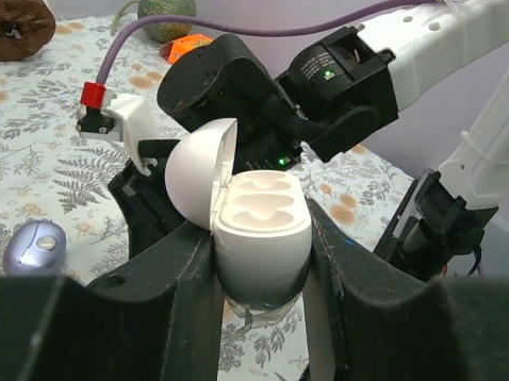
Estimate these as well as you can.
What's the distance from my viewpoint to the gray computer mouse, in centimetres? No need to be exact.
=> Its depth is about 38 cm.
